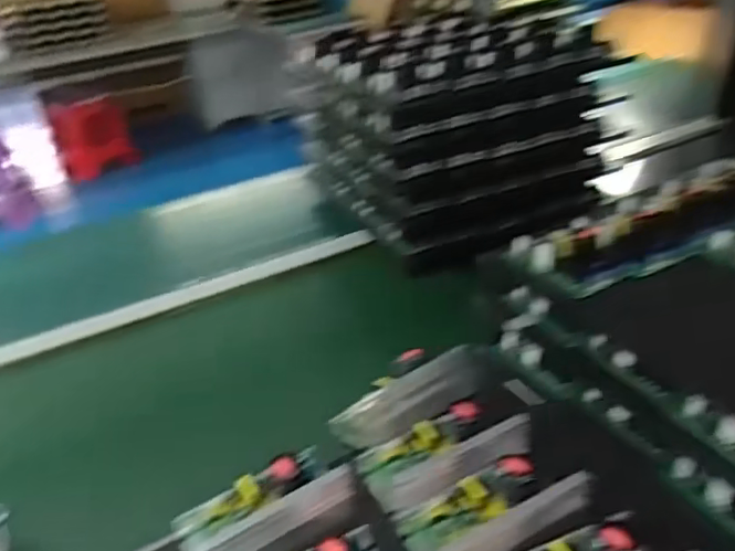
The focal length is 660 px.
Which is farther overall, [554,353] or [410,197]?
[410,197]

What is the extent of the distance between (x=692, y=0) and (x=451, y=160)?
1493mm

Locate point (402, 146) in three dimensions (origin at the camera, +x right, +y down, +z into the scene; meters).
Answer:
(0.048, -0.174, 0.884)

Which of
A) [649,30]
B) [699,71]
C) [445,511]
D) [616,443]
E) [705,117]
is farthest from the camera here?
[649,30]

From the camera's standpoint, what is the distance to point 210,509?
0.558 meters

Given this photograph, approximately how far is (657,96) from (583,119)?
545mm

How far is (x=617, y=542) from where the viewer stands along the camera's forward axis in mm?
435

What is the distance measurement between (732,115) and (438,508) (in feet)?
3.493

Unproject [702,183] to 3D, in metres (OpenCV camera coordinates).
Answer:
(0.357, -0.098, 0.688)

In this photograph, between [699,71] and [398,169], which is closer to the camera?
[398,169]

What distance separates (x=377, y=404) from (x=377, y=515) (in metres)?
0.120

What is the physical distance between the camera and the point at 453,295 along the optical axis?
0.934 m

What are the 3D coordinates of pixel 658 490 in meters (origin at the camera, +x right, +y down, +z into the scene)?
(0.248, 0.184, 0.553)

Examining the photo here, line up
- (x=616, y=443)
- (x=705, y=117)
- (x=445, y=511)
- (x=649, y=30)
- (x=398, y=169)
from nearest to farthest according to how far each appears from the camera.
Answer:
(x=445, y=511), (x=616, y=443), (x=398, y=169), (x=705, y=117), (x=649, y=30)

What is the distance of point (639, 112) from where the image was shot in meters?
1.397

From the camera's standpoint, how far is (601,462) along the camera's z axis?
604 mm

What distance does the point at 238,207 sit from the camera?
1.324m

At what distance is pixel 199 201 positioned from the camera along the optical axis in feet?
4.355

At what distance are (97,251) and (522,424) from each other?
139.5 cm

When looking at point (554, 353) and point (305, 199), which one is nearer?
point (554, 353)

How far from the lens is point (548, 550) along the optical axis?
1.521 feet

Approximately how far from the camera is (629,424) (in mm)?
574
